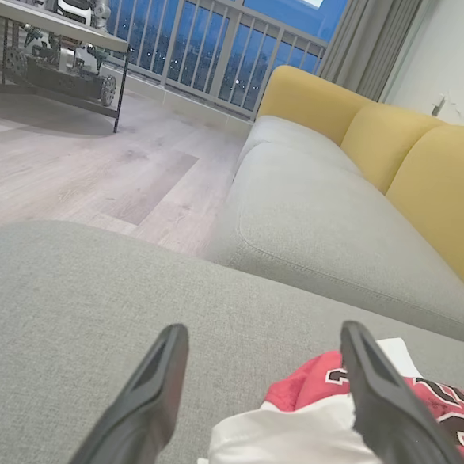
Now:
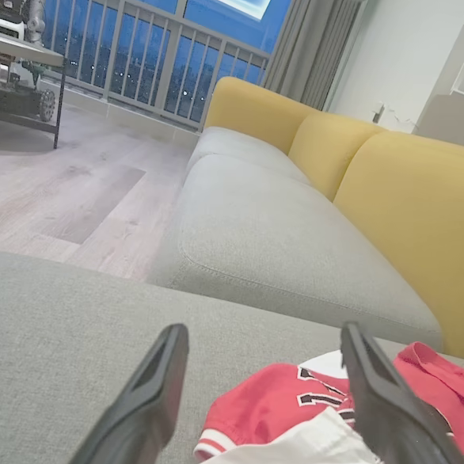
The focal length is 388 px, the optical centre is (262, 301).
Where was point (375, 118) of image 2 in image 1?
[435, 111]
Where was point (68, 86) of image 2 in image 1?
[128, 72]
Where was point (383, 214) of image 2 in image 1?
[438, 210]
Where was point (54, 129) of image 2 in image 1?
[114, 113]
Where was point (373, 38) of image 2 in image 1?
[437, 28]
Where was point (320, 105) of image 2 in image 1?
[376, 96]
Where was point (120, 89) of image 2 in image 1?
[177, 77]
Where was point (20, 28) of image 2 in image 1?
[88, 14]
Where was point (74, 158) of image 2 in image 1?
[132, 143]
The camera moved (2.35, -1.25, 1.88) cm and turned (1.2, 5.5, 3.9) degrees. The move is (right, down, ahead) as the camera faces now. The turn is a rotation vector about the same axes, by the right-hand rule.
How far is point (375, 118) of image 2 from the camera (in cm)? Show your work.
Match in image 1: (435, 111)
Lens distortion: small
With the camera's turn undone = (435, 111) rotated by (-1.2, -5.5, -3.9) degrees = (378, 118)
Shift in x = 378 - 375 = 3 px, too small to triangulate
Estimated depth ≈ 226.6 cm
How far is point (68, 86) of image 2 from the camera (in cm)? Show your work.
Match in image 1: (128, 72)
Lens distortion: too large to triangulate
Estimated depth ≈ 341.4 cm
